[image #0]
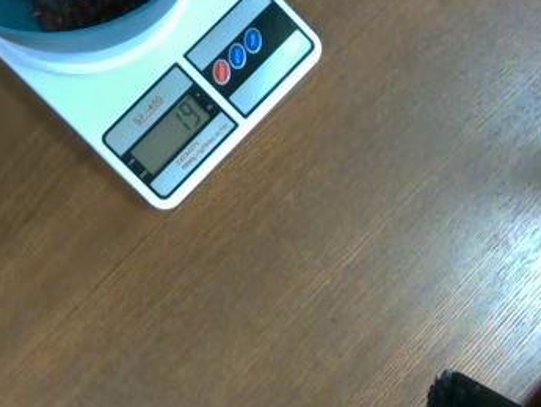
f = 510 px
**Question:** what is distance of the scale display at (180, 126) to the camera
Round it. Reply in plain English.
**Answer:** 0.31 m or so.

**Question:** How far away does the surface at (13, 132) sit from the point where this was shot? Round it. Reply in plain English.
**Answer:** I'd estimate 0.31 m.

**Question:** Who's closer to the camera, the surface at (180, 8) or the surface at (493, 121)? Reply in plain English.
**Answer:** The surface at (180, 8) is nearer the lens.

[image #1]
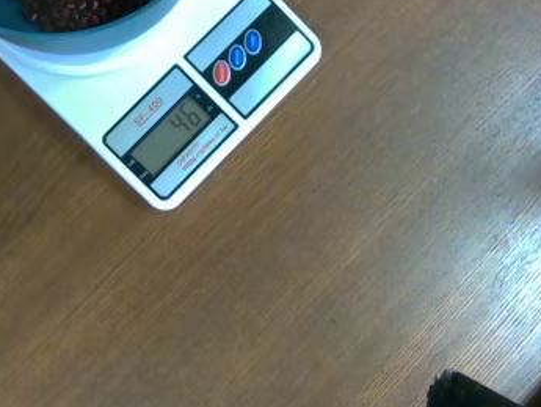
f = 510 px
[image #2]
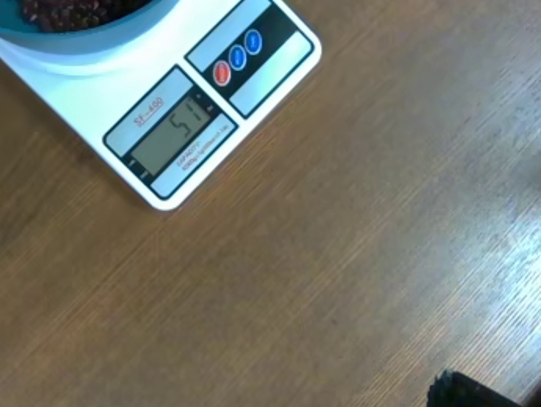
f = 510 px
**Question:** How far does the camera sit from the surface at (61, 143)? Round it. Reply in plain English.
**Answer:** 0.32 m from the camera.

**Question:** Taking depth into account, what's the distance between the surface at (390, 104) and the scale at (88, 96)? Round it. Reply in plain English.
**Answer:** I get 0.20 m.

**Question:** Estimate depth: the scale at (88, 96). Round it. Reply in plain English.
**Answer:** The camera is 0.30 m from the scale at (88, 96).

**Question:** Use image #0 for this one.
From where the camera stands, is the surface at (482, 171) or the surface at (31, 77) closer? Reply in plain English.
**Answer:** Should be the surface at (31, 77).

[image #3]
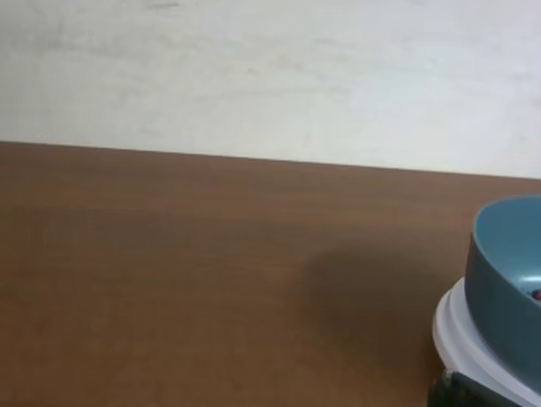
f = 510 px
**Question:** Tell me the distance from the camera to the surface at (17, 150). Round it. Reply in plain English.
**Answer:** Roughly 0.57 m.

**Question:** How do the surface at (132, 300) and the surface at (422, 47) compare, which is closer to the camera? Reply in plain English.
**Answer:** It looks like the surface at (132, 300) is nearer.

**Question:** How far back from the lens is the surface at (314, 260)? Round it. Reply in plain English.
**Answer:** The depth is 0.46 m.

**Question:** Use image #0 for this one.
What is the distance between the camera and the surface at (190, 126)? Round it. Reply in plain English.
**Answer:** It's 0.32 m away.

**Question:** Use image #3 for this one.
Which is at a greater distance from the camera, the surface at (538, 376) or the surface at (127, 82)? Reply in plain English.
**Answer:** The surface at (127, 82) is further.

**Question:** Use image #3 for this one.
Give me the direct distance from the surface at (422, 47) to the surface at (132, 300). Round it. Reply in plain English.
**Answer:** About 0.43 m.

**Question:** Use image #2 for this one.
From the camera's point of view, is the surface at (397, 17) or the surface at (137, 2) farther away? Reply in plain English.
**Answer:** The surface at (397, 17) is farther.

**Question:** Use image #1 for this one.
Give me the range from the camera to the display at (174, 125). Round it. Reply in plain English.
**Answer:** About 0.31 m from the camera.

